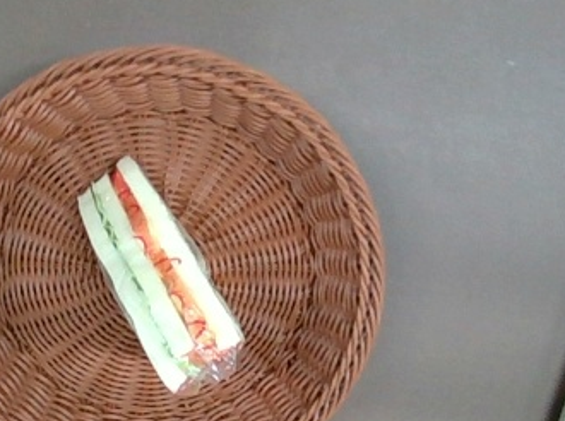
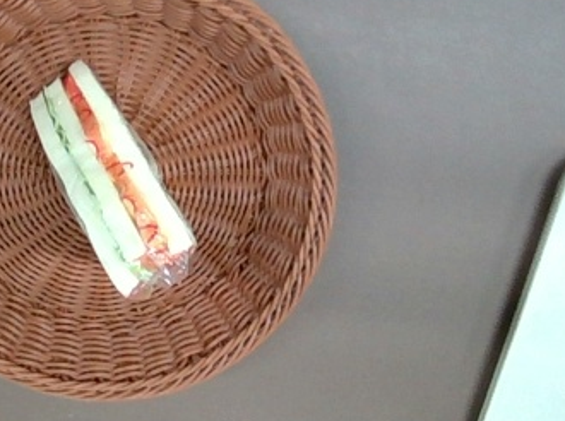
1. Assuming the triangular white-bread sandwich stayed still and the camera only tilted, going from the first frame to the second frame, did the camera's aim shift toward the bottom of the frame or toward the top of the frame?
Toward the bottom of the frame.
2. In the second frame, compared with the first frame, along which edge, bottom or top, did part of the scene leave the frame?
Top.
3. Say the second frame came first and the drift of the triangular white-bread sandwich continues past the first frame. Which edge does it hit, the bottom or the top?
The bottom.
